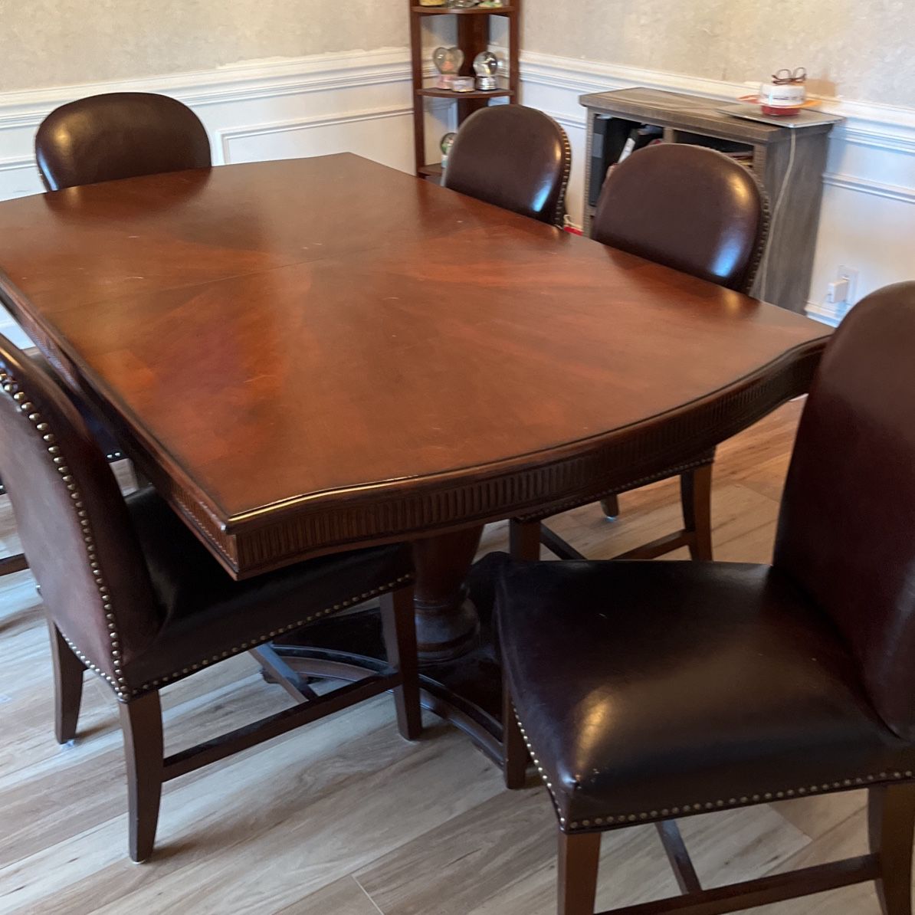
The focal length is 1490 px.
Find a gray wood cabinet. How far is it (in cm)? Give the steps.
Position in the image: (732, 135)
Endpoints: (597, 93), (816, 226)
Size in the image = √((816 − 597)² + (226 − 93)²) = 256 px
True size ≈ 70.6 cm
Distance from the camera = focal length × true size / size in the image = 1490 × 70.6 / 256 = 410.9 cm
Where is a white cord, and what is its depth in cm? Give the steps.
Position in the image: (776, 216)
Endpoints: (759, 296), (792, 128)
Size in the image = √((792 − 759)² + (296 − 128)²) = 171 px
True size ≈ 46.4 cm
Distance from the camera = focal length × true size / size in the image = 1490 × 46.4 / 171 = 404.3 cm
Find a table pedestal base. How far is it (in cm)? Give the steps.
Position in the image: (438, 678)
Endpoints: (275, 641), (500, 682)
Size in the image = √((500 − 275)² + (682 − 641)²) = 229 px
True size ≈ 43.7 cm
Distance from the camera = focal length × true size / size in the image = 1490 × 43.7 / 229 = 284.3 cm
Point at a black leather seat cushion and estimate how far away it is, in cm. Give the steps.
Position in the image: (240, 603)
Endpoints: (160, 600), (410, 575)
Size in the image = √((410 − 160)² + (600 − 575)²) = 251 px
True size ≈ 41.0 cm
Distance from the camera = focal length × true size / size in the image = 1490 × 41.0 / 251 = 243.4 cm
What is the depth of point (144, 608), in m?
2.327
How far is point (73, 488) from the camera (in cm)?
220.2
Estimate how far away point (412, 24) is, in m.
4.897
